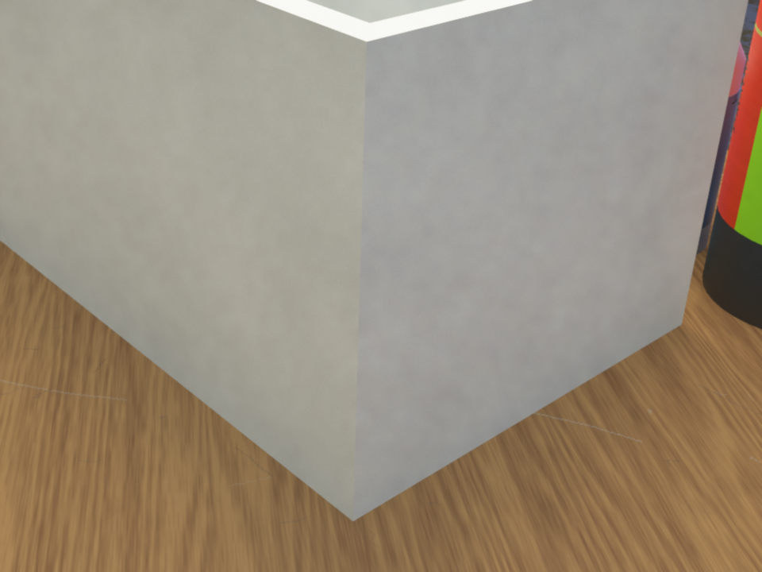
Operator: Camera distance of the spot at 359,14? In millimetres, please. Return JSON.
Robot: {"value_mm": 572}
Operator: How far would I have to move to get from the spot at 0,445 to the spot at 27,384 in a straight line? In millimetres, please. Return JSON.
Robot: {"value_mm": 39}
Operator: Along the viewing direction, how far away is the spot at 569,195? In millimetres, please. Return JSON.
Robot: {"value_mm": 388}
